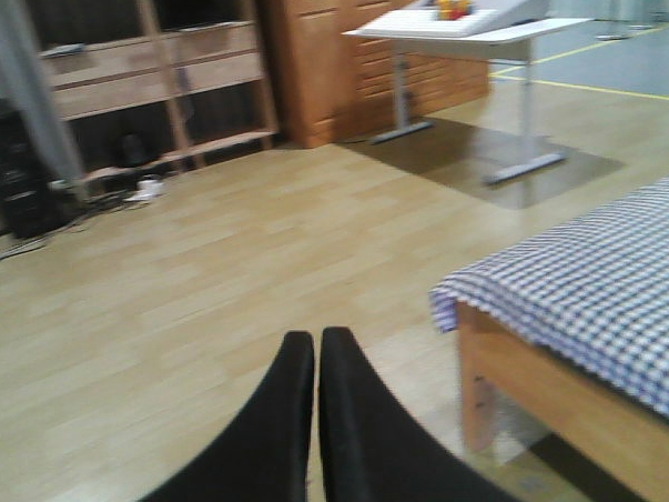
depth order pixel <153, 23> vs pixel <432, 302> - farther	pixel <153, 23>
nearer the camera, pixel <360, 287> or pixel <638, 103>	pixel <360, 287>
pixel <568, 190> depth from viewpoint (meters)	2.47
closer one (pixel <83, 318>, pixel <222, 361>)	pixel <222, 361>
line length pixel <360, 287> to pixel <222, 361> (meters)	0.55
